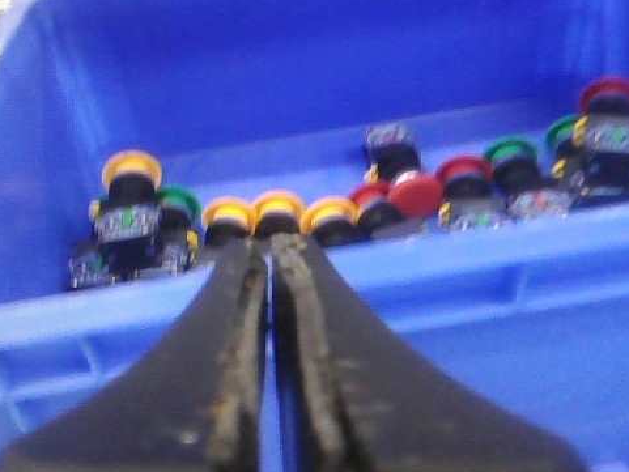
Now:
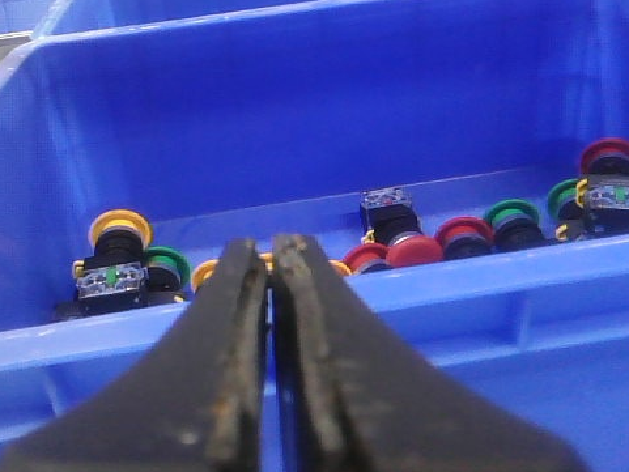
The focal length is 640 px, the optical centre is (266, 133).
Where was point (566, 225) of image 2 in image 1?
[564, 162]
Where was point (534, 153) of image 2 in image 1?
[534, 88]
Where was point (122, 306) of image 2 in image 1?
[140, 251]
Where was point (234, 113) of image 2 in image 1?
[239, 54]
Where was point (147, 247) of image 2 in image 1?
[158, 188]
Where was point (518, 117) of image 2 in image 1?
[520, 53]
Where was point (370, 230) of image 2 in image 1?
[373, 167]
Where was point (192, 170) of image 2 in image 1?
[199, 110]
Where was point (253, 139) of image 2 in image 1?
[257, 79]
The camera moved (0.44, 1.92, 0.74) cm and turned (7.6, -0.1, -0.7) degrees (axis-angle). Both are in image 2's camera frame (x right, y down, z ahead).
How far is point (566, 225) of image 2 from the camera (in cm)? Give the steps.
In image 1: (564, 162)
Lens distortion: small
With the camera's turn undone = (564, 162) rotated by (-7.6, 0.1, 0.7) degrees = (569, 252)
Shift in y = 252 − 225 = 27 px
Pixels from centre = 252 − 133 = 119 px
Depth = (focal length × move down − pixels from centre × move ahead) / shift = (640 × 1.92 − 119 × 0.74) / 27 = (1228.8 − 88.06) / 27 = 1140.74 / 27 = 42.2 cm
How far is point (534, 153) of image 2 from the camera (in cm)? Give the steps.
In image 1: (534, 88)
Lens distortion: small
With the camera's turn undone = (534, 88) rotated by (-7.6, 0.1, 0.7) degrees = (535, 176)
Shift in y = 176 − 153 = 23 px
Pixels from centre = 176 − 133 = 43 px
Depth = (focal length × move down − pixels from centre × move ahead) / shift = (640 × 1.92 − 43 × 0.74) / 23 = (1228.8 − 31.82) / 23 = 1196.98 / 23 = 52.0 cm
